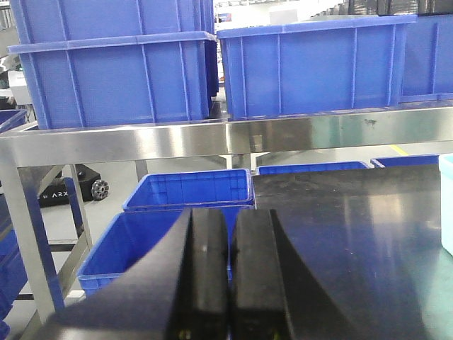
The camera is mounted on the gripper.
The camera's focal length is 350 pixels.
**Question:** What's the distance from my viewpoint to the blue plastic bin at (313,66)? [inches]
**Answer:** 24.8

